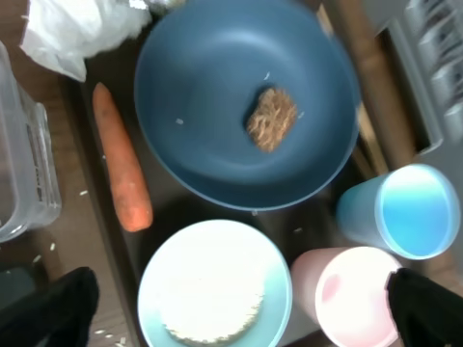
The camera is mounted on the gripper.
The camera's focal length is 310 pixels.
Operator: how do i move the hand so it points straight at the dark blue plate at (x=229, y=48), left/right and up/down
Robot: Left by 1.7 centimeters / up by 4.7 centimeters.
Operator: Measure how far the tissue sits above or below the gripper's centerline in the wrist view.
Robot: Up by 6.7 centimeters.
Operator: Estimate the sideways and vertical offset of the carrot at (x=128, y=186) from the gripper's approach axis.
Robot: Left by 9.6 centimeters / down by 5.0 centimeters.
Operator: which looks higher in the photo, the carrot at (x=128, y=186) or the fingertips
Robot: The carrot at (x=128, y=186).
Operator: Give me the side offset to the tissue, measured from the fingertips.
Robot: Left by 14.7 centimeters.
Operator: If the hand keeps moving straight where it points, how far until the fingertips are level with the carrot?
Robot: Approx. 15.5 centimeters.
